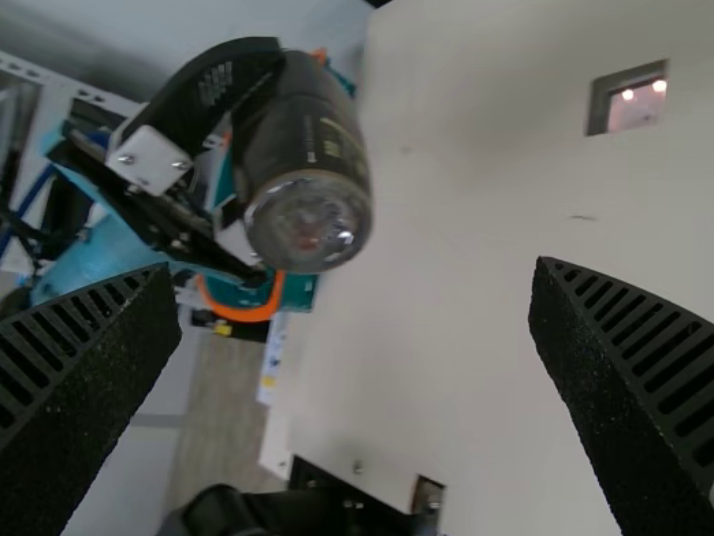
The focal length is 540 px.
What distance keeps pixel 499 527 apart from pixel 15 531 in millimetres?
422

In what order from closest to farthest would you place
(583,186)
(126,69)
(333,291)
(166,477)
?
(583,186) → (333,291) → (126,69) → (166,477)

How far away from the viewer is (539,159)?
469 millimetres

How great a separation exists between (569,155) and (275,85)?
0.268 m

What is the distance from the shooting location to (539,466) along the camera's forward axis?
1.329 feet

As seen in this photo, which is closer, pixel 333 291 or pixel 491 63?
pixel 491 63

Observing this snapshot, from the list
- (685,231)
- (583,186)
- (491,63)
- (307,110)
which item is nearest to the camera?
(307,110)

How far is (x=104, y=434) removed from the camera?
95 millimetres

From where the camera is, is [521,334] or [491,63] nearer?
[521,334]

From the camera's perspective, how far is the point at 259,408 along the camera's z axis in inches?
88.33

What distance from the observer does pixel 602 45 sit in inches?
17.39

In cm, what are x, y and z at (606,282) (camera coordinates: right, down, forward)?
(4.7, 0.3, 9.7)

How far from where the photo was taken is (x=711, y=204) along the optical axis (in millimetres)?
345

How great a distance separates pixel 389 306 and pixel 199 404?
2.408 meters

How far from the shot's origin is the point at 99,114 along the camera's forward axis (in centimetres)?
118.5

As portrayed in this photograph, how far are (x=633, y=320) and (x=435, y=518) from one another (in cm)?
44.6

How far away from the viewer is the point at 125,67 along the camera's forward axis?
4.140ft

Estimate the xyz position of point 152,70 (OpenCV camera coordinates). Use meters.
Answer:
(-0.459, -0.445, 1.242)

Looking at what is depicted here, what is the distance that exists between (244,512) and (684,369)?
524 mm

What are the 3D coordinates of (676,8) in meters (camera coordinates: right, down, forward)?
(0.242, -0.197, 0.395)

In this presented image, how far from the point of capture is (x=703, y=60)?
37.1 centimetres

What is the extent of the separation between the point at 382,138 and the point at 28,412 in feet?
2.061

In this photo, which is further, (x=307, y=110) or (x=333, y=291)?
(x=333, y=291)
